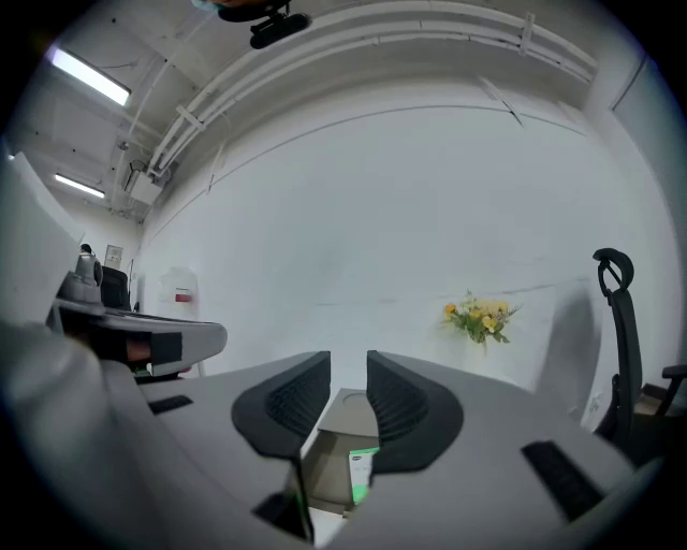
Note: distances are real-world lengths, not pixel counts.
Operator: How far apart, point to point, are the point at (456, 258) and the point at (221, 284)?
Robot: 1.24 meters
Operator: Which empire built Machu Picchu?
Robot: The Inca Empire
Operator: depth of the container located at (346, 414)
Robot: It's 0.31 meters away.
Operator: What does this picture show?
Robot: A fisheye view past two black gripper fingers shows a green and white item in a tray-like holder, with a white wall, yellow flowers and a black chair beyond.
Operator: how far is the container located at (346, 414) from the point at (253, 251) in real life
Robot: Somewhere around 0.85 meters.
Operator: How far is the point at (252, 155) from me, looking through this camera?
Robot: The point at (252, 155) sits about 1.01 meters away.
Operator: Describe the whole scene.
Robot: This is an indoor room with a large, plain white wall, white pipes running along the top and strip lights on the ceiling. A bunch of yellow flowers stands in front of the wall, with a black chair to the right. In the foreground, two dark gripper fingers frame a tray-like holder with a green and white item in it.
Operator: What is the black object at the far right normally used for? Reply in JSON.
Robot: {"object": "office chair", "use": "sitting on"}
